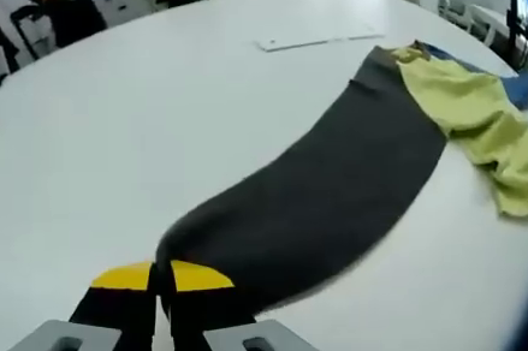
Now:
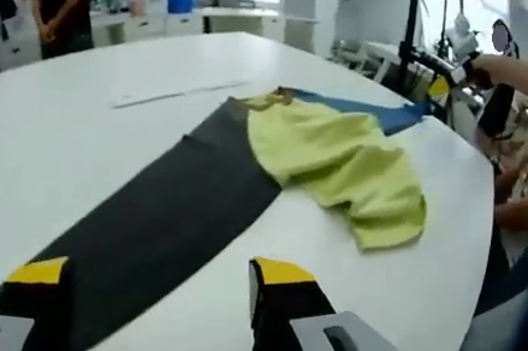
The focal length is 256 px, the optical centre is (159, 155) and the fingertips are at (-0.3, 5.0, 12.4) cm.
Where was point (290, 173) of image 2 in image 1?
[452, 127]
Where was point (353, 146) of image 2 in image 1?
[495, 109]
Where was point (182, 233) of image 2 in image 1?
[377, 179]
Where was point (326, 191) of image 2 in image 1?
[476, 150]
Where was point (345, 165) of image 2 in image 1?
[490, 127]
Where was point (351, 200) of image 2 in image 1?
[498, 161]
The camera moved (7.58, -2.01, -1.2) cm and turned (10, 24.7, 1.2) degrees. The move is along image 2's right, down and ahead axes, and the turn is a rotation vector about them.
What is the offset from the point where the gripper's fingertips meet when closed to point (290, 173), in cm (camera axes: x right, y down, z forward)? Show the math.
Same point in image 1: (452, 127)
Lens distortion: too large to triangulate
Depth by eye: about 24.4 cm
Right of the camera: about 13.8 cm
Down from the camera: about 2.0 cm
Offset = (right, down, depth) - fingertips = (13.8, 2.0, 24.4) - (-0.3, 5.0, 12.4) = (14.1, -3.0, 12.0) cm
If I closed now, would that point be between the fingertips? no
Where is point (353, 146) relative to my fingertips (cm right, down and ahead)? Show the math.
Same point in image 1: (495, 109)
Lens distortion: too large to triangulate
Depth by eye: about 21.9 cm
Right of the camera: about 21.0 cm
Down from the camera: about -1.0 cm
Offset = (right, down, depth) - fingertips = (21.0, -1.0, 21.9) - (-0.3, 5.0, 12.4) = (21.3, -6.0, 9.5) cm
If I closed now, would that point be between the fingertips? no
